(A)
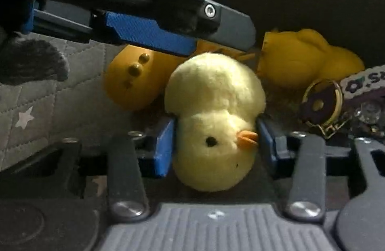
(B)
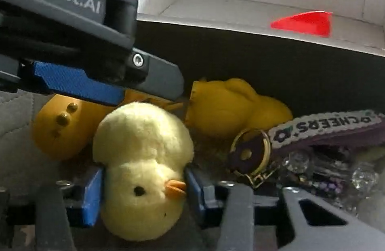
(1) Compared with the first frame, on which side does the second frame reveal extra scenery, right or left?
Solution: right
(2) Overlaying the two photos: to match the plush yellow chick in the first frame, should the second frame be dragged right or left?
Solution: right
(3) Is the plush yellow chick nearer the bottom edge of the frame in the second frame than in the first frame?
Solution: yes
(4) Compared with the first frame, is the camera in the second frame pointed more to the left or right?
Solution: right
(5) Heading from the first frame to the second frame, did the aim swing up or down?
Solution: up
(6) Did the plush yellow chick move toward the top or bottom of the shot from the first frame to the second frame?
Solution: bottom
